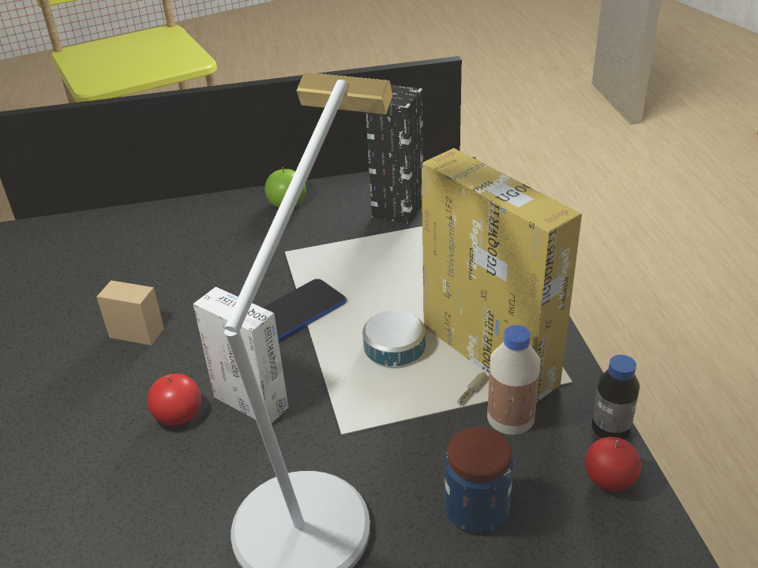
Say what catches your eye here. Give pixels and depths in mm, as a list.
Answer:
- phone [304,306]: 1235 mm
- plug [473,386]: 1088 mm

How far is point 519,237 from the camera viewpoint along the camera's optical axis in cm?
95.1

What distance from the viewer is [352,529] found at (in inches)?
36.09

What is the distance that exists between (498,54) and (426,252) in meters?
2.825

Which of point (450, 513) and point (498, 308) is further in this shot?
point (498, 308)

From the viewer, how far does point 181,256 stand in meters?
1.364

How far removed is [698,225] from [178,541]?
2.133m

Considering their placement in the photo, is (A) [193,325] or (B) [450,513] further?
(A) [193,325]

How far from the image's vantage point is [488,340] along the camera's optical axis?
1.086 m

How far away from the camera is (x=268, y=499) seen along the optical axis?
0.953 metres

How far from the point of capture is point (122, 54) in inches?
106.81

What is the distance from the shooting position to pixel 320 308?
1.229 m

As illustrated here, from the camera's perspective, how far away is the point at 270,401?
3.440ft

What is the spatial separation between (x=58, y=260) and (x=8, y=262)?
83 millimetres

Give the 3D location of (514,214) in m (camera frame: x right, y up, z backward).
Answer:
(0.150, 0.077, -0.941)

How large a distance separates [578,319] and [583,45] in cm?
189.6

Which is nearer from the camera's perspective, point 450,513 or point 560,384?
point 450,513

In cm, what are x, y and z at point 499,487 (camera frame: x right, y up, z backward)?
(12.5, -21.2, -88.2)
